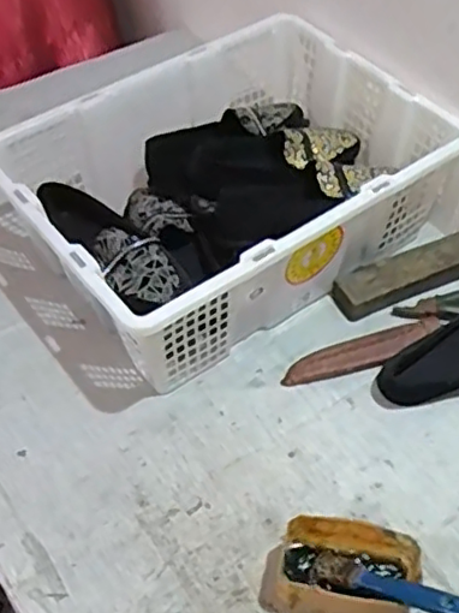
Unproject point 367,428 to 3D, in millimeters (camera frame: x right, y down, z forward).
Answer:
(153, 136, 773)

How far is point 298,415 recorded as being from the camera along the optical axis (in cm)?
79.0

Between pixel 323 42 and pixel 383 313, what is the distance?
1.245 feet

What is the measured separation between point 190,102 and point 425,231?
0.361 meters

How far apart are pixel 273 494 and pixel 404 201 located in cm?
38.6

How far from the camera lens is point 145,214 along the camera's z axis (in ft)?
3.025

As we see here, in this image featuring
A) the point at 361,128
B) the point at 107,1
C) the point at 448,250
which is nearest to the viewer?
the point at 448,250

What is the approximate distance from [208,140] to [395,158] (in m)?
0.246

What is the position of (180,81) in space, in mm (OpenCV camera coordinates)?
(-62, -290, 966)

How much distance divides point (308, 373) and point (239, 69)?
45.5 centimetres

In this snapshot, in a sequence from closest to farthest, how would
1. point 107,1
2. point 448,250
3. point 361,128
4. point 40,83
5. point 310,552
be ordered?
point 310,552, point 448,250, point 361,128, point 40,83, point 107,1

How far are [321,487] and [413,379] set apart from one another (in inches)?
6.40

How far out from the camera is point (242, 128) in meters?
0.967

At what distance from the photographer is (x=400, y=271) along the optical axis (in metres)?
0.886

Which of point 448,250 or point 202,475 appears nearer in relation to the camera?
point 202,475

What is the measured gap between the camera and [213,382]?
81.9cm

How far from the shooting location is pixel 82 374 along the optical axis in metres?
0.835

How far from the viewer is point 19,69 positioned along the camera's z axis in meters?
1.353

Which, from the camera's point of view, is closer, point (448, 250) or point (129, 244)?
point (129, 244)

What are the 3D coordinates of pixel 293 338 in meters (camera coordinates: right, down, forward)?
(0.079, 0.040, 0.864)

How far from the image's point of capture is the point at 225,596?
65.3cm

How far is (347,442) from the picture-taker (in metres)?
0.762

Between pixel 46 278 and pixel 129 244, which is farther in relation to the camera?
pixel 46 278
